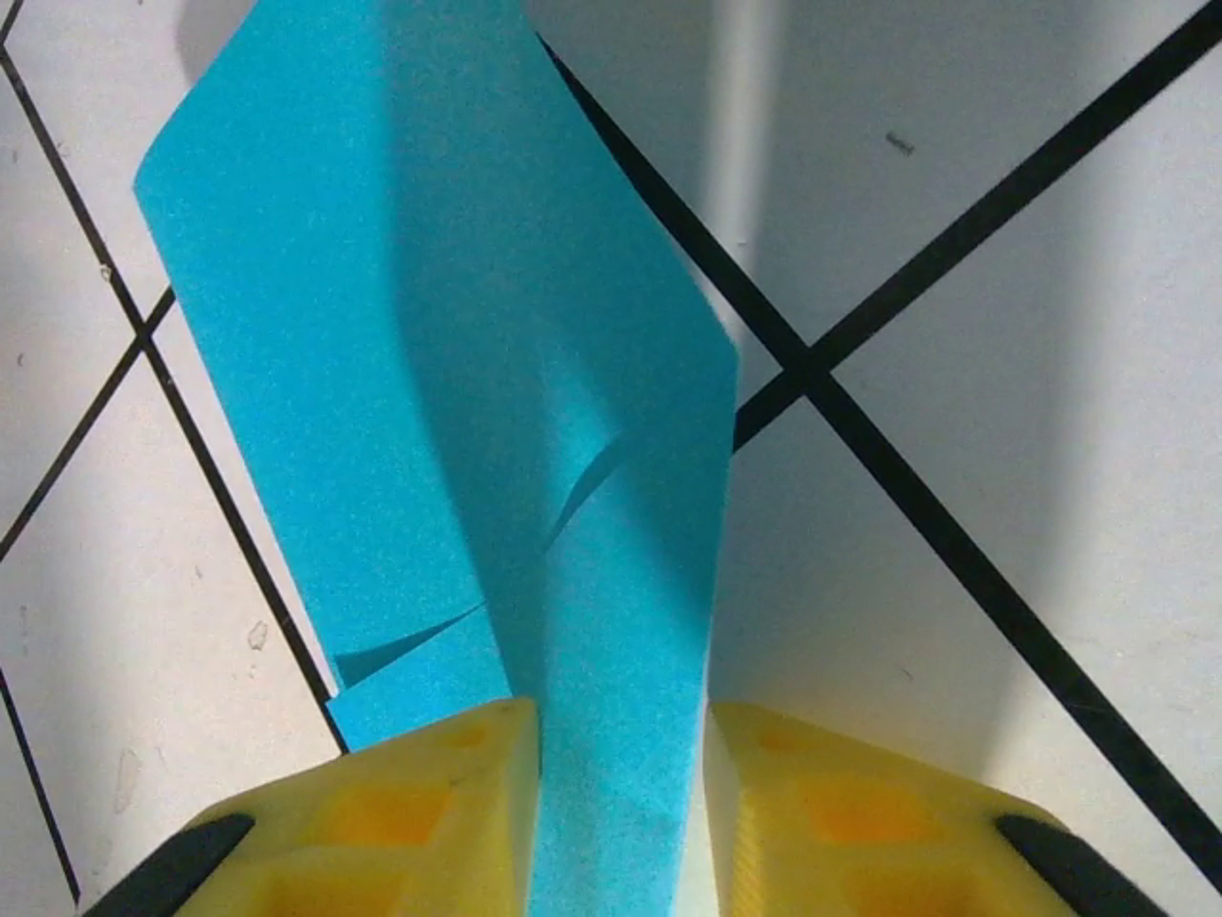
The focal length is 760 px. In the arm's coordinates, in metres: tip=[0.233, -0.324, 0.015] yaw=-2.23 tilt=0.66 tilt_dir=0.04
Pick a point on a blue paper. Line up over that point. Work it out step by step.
Blue paper: pixel (468, 358)
Spot straight below the gripper: (639, 724)
Offset right in the image ≈ -0.026 m
Offset up in the image ≈ 0.050 m
Image right, in the arm's axes = (cos(yaw), sin(yaw)) = (cos(-2.23), sin(-2.23)) = (-0.612, -0.790)
Image up, in the arm's axes = (-sin(yaw), cos(yaw)) = (0.790, -0.612)
Move = offset right × image right + offset up × image up = -0.026 × (-0.612, -0.790) + 0.050 × (0.790, -0.612) = (0.055, -0.010) m
Goal = tip + move = (0.233, -0.324) + (0.055, -0.010) = (0.288, -0.334) m
Length of the move = √(0.055² + (-0.010)²) = 0.056 m
Already lined up (within 0.02 m)? 0.056 ≥ 0.02, so no
